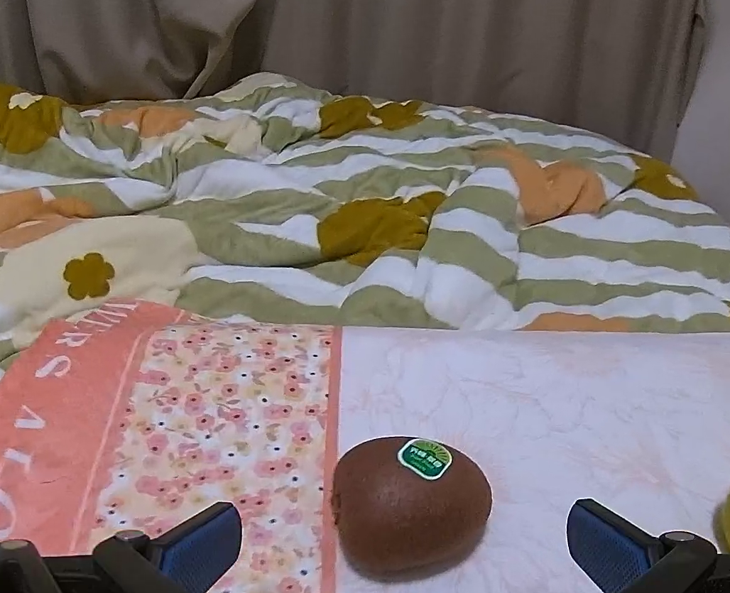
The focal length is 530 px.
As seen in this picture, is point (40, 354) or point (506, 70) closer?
point (40, 354)

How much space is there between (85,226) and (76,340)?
434 mm

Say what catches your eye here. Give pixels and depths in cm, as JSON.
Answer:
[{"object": "brown kiwi", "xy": [410, 505], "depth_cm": 17.5}, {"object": "rumpled green-striped floral quilt", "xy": [300, 212], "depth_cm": 73.5}, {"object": "pink-and-white cloth", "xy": [549, 404], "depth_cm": 26.2}]

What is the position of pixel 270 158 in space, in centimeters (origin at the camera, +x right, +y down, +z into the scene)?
(-17.1, -25.2, 92.6)

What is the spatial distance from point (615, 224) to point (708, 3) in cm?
80.6

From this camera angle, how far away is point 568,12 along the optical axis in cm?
115.0

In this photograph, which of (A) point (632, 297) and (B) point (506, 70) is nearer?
(A) point (632, 297)

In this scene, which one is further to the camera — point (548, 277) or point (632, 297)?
point (548, 277)

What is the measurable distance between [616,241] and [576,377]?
0.595 m

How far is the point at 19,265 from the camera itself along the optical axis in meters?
0.584

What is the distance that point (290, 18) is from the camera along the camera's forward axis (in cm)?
116.0

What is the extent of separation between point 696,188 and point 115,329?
4.384 feet

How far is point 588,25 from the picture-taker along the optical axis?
119.6 centimetres

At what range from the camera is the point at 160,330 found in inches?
11.56

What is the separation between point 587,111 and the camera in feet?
4.455

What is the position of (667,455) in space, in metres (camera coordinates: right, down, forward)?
(0.159, 0.079, 0.237)

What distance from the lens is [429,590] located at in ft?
0.598

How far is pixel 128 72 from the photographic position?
111.2cm
